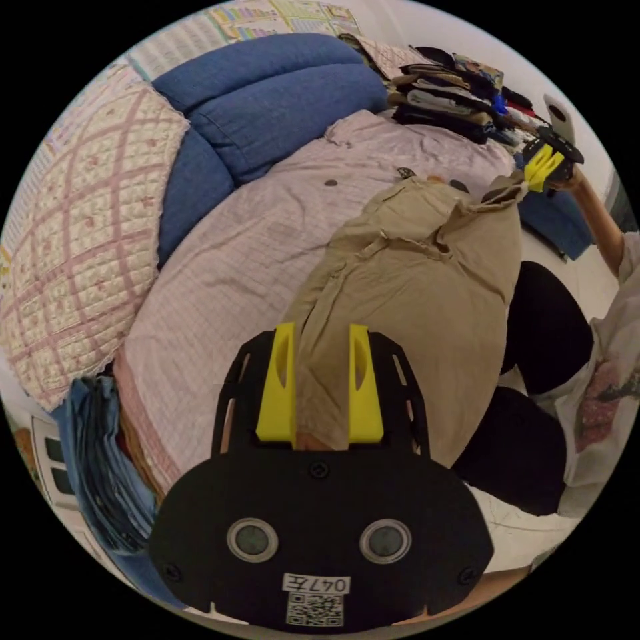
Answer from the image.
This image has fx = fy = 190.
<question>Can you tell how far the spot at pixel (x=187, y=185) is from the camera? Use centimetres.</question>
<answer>36.1 centimetres</answer>
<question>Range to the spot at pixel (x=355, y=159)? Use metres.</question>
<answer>0.430 metres</answer>
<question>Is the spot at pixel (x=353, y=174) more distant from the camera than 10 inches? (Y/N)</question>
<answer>Y</answer>
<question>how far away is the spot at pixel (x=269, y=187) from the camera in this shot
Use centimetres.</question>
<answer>46.3 centimetres</answer>
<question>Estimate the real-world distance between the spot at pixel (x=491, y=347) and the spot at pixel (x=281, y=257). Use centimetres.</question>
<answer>39.1 centimetres</answer>
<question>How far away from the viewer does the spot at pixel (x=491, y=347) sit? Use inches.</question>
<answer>8.1 inches</answer>
